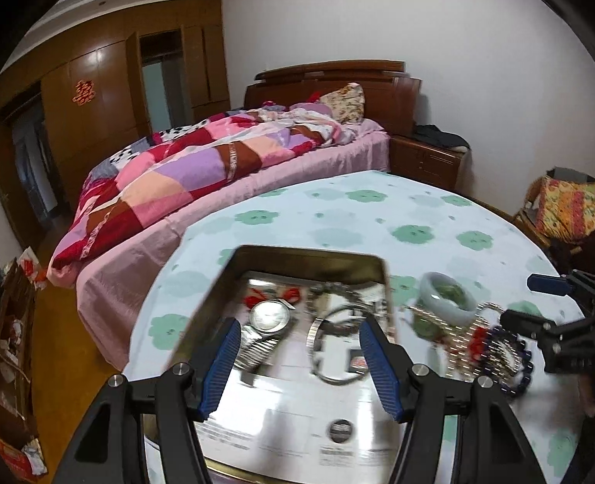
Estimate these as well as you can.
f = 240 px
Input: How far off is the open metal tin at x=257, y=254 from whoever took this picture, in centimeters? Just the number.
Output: 24.4
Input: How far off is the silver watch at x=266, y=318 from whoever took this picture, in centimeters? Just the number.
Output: 19.9
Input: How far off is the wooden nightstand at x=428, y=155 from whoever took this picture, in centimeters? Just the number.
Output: 133.2
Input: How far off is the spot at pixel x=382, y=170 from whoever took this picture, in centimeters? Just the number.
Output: 152.8
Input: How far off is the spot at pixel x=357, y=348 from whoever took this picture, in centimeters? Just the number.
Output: 18.2
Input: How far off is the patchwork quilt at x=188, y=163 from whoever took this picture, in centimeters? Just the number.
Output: 80.2
